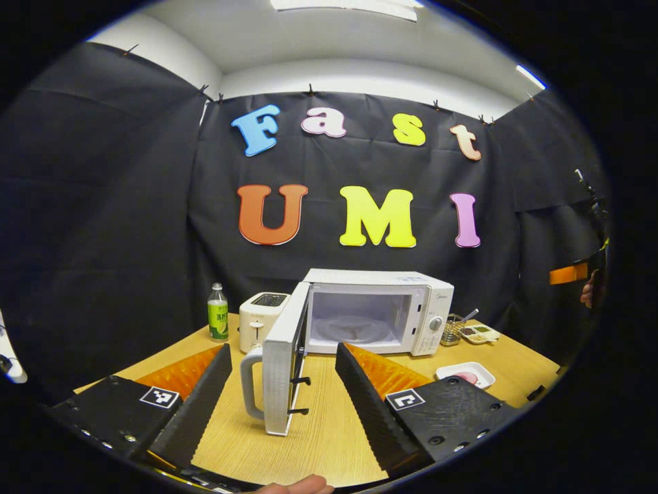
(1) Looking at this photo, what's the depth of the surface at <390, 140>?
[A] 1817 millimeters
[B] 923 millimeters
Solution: [B] 923 millimeters
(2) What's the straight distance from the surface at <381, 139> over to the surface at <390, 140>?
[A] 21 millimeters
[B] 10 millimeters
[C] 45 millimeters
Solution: [C] 45 millimeters
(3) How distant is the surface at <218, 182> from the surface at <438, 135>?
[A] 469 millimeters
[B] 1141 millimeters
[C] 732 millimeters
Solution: [B] 1141 millimeters
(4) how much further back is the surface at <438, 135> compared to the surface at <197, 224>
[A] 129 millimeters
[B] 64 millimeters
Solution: [A] 129 millimeters
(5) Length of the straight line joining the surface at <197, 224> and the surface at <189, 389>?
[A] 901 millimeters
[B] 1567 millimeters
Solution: [A] 901 millimeters
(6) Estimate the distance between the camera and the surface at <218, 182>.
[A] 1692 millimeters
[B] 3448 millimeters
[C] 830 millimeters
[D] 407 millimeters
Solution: [C] 830 millimeters
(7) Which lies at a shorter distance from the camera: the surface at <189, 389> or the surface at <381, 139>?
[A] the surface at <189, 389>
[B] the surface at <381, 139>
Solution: [A] the surface at <189, 389>
